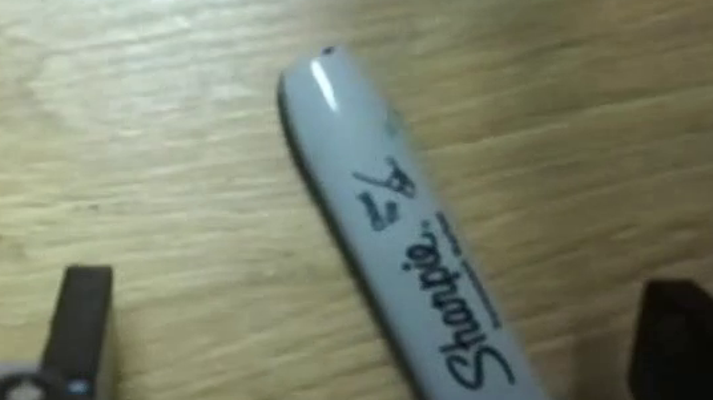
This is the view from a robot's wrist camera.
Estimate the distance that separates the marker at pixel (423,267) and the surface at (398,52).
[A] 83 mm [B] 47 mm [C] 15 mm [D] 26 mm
[B] 47 mm

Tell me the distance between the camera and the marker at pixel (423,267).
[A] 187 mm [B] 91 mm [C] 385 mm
[A] 187 mm

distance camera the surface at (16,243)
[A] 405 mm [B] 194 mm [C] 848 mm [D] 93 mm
[B] 194 mm

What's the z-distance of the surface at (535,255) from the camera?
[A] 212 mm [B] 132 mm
[A] 212 mm

